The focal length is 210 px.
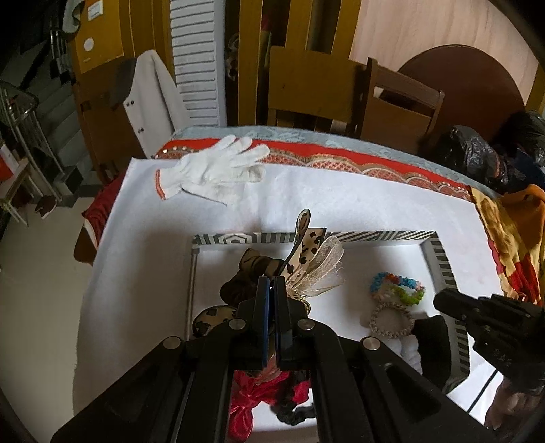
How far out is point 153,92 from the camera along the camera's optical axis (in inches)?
21.10

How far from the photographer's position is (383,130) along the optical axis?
67.6 centimetres

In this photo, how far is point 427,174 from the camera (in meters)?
0.387

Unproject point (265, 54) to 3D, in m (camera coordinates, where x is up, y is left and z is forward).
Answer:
(0.688, 0.029, 0.612)

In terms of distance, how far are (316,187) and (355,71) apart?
2.040 ft

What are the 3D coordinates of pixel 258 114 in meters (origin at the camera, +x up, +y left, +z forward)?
(0.511, 0.064, 0.835)

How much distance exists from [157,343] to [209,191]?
0.213 m

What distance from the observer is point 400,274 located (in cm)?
24.1

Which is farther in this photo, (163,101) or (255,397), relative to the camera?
(163,101)

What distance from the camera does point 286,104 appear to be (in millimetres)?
721

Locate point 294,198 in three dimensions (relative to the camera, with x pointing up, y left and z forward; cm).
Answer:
(4.4, -3.1, 30.1)

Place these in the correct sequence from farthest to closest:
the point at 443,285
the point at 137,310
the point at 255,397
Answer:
the point at 443,285 > the point at 137,310 > the point at 255,397

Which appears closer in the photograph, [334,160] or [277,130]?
[334,160]

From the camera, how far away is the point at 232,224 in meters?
0.268

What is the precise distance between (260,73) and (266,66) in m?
0.038

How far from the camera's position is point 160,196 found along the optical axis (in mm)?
282

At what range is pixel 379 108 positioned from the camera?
23.94 inches

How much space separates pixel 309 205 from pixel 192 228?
0.537 feet

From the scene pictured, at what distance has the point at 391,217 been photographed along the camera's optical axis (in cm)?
29.8

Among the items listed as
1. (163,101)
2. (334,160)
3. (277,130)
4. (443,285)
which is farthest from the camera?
(163,101)

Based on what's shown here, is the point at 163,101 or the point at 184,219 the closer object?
the point at 184,219

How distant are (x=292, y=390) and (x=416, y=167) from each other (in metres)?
0.494

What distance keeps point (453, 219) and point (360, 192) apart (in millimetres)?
237
